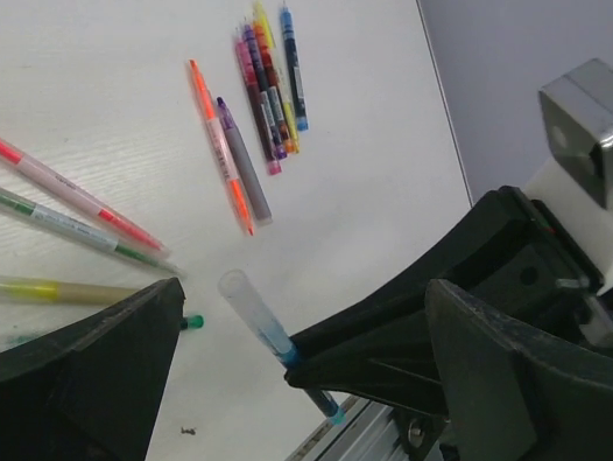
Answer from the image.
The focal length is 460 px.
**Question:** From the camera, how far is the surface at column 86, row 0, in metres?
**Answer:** 0.292

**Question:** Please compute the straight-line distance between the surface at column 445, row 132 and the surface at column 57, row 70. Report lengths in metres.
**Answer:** 0.517

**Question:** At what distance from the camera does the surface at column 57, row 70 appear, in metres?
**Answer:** 0.272

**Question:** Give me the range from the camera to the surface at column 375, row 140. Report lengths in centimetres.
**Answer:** 51.5

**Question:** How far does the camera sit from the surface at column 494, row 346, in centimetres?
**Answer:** 9.0

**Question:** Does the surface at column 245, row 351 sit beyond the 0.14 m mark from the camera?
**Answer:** yes

